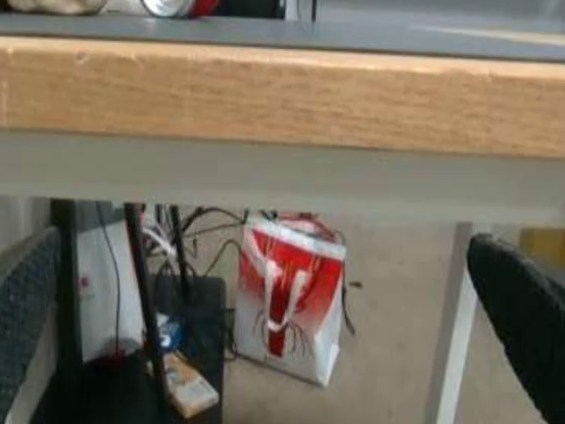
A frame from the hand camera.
Find the distance between point (x=261, y=146) and the camera.
A. 0.350 meters
B. 0.180 meters
C. 0.681 meters
D. 1.325 meters
-> B. 0.180 meters
If I'm looking through this camera, how far away is point (x=89, y=208)?
A. 1.840 meters
B. 0.675 meters
C. 3.038 meters
D. 1.114 meters
-> D. 1.114 meters
Check: point (x=255, y=319) nearer than 2 meters to camera?
A. No
B. Yes
-> B. Yes
Checking: how far is point (x=269, y=323) from my camera right now?
A. 4.350 meters
B. 2.463 meters
C. 1.395 meters
-> C. 1.395 meters
Point (x=44, y=212) farther than point (x=209, y=138) by?
A. 0.911 meters
B. 0.169 meters
C. 0.520 meters
D. 0.296 meters
-> A. 0.911 meters
Need depth of point (x=135, y=287) from the camera.
A. 1.944 meters
B. 3.238 meters
C. 1.167 meters
D. 5.394 meters
-> C. 1.167 meters
